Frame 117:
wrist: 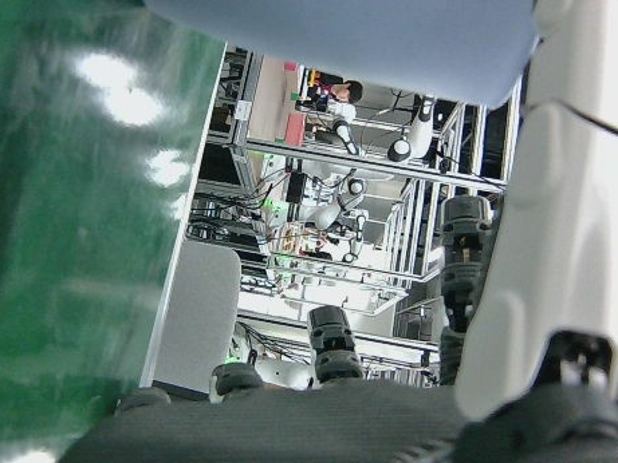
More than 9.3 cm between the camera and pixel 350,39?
Yes
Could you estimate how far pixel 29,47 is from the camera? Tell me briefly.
Maybe 13.3 cm.
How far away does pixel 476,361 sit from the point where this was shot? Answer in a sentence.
It's about 9.4 cm away.
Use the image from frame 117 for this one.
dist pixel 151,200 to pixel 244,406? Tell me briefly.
Around 14.0 cm.
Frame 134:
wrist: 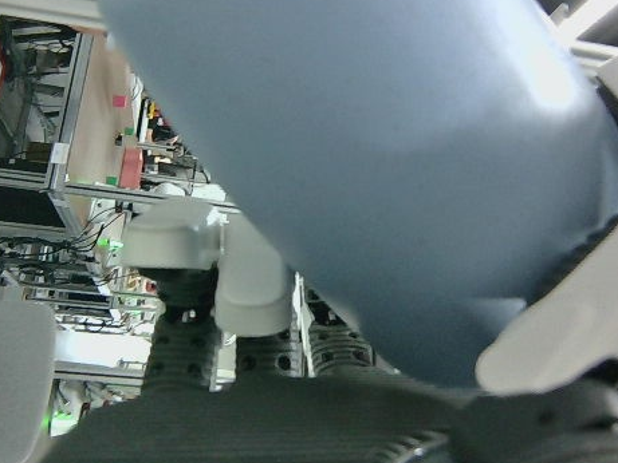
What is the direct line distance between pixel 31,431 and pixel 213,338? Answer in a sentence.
The distance is about 177.0 cm.
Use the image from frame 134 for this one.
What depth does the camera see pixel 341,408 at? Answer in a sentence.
I'd estimate 10.9 cm.
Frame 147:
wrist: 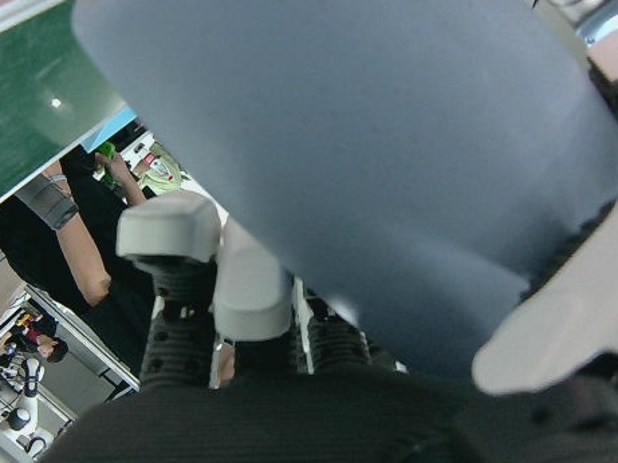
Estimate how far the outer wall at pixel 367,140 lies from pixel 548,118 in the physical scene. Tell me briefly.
Close to 2.7 cm.
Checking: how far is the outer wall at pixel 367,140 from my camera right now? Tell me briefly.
Depth: 9.0 cm.
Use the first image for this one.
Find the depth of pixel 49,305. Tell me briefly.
About 16.9 cm.
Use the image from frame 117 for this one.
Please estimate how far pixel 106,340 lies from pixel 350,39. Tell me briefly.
Best guess: 13.2 cm.
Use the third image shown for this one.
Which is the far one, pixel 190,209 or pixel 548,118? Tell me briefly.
Probably pixel 190,209.
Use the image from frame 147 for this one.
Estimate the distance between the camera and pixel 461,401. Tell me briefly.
About 10.0 cm.
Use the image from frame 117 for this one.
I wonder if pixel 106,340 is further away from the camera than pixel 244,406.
Yes
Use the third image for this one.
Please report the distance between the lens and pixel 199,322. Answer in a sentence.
I'd estimate 14.4 cm.
